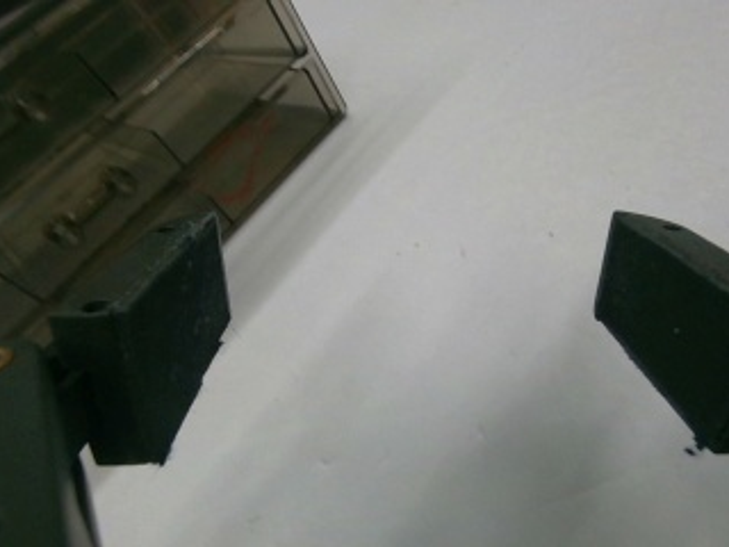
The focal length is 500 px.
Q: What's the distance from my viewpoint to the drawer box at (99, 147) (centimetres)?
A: 17.8 cm
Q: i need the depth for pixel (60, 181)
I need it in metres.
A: 0.173 m
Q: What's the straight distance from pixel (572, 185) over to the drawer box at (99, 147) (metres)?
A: 0.165 m
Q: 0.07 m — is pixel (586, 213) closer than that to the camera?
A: no
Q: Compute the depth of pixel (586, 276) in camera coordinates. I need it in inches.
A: 5.6 in
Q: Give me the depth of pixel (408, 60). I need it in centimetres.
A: 25.8 cm
